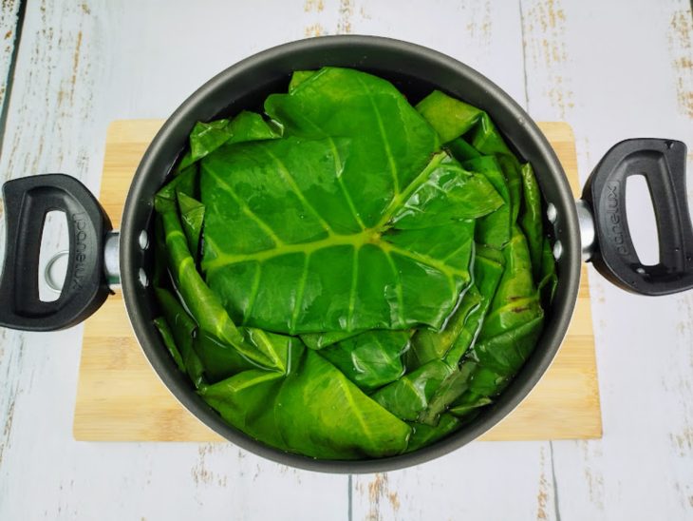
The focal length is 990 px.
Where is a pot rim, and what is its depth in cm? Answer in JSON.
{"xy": [431, 450], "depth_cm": 49.8}
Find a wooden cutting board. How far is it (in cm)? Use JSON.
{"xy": [161, 416], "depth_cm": 60.8}
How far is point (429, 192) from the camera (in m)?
0.545
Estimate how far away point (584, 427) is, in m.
0.612
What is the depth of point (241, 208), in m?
0.544
